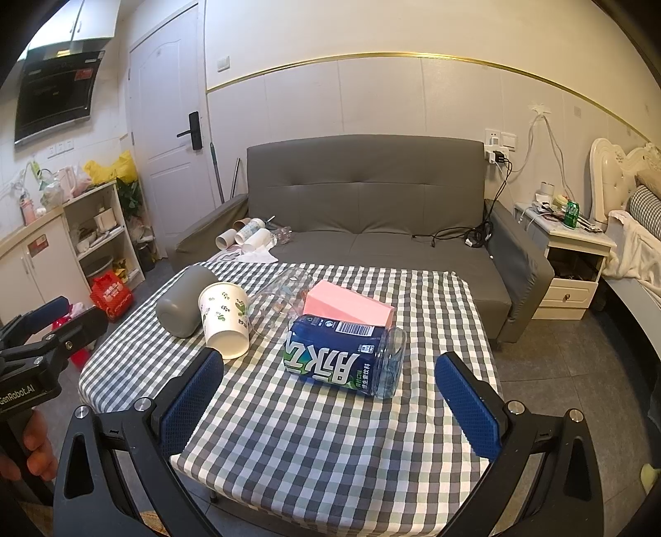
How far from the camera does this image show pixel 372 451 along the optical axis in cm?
18.0

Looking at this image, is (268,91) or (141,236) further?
(141,236)

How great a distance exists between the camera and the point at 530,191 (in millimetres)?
942

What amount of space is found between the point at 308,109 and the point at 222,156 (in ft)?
1.927

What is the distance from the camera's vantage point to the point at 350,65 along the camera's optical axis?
35.05 inches

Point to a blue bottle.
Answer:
(345, 355)

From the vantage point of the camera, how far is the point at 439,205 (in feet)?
3.318

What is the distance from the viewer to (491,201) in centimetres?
94.7

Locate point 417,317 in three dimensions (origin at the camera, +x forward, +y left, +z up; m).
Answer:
(0.335, -0.119, -0.054)

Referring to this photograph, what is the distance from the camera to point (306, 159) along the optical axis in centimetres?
110.1

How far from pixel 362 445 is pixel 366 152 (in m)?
1.094

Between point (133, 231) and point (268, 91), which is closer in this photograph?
point (268, 91)

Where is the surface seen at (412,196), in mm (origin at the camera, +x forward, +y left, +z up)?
(1031, -354, 356)

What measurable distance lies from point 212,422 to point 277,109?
1.354m

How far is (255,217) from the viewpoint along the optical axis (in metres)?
1.271

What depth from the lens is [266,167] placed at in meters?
1.168

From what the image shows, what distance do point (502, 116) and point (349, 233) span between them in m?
0.967
